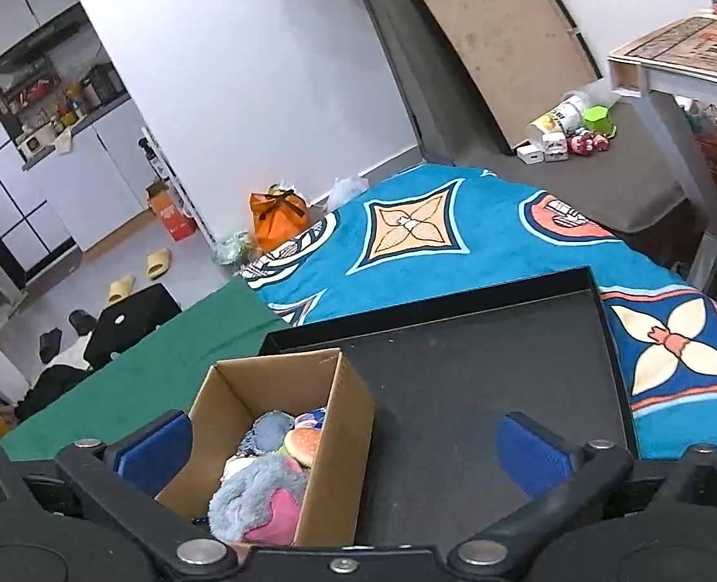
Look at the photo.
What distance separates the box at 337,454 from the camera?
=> About 36.1 cm.
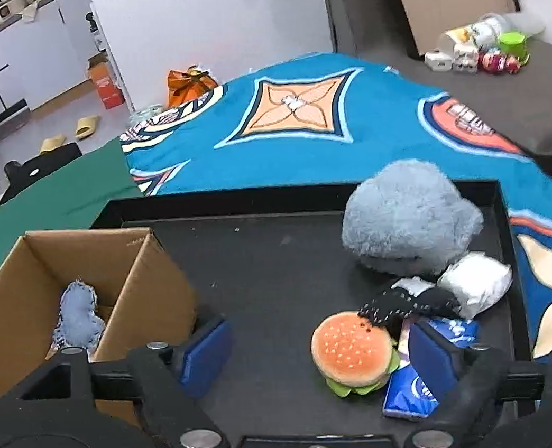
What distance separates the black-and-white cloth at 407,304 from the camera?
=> About 23.0 cm.
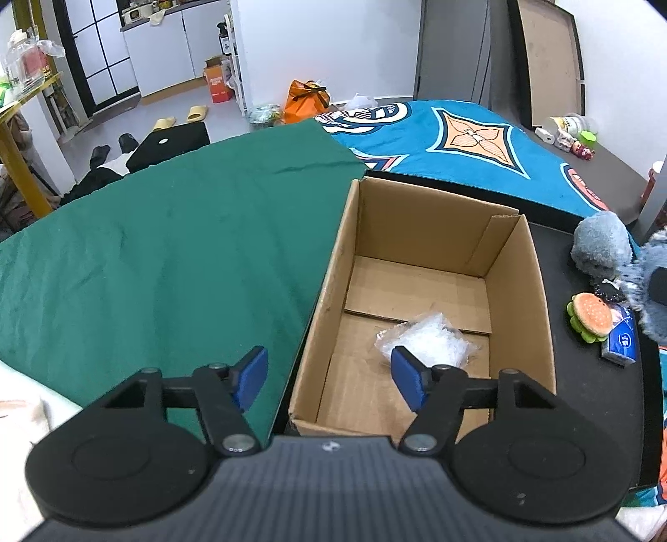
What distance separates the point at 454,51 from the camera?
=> About 103.8 cm.
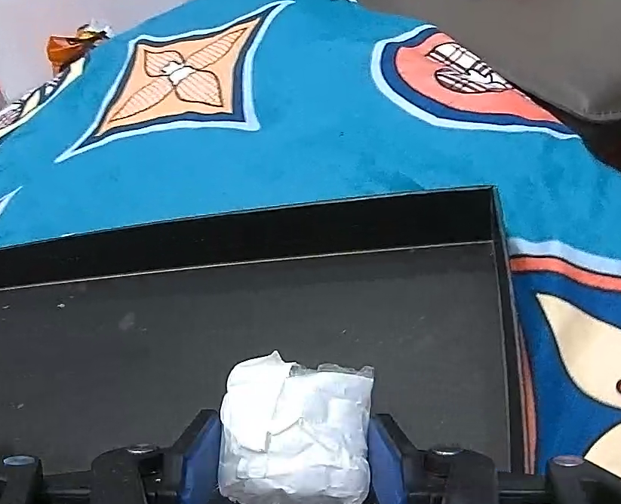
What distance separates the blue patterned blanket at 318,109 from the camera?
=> About 35.6 cm.
